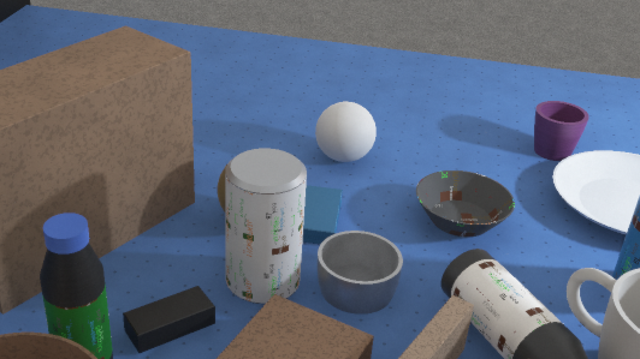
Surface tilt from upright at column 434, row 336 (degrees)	90 deg
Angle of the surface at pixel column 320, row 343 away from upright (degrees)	90 deg
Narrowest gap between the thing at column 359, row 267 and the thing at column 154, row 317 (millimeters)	95 mm
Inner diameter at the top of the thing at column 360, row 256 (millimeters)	66 mm
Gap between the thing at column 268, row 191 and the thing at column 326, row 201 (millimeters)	33 mm
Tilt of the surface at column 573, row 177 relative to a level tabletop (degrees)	28 deg
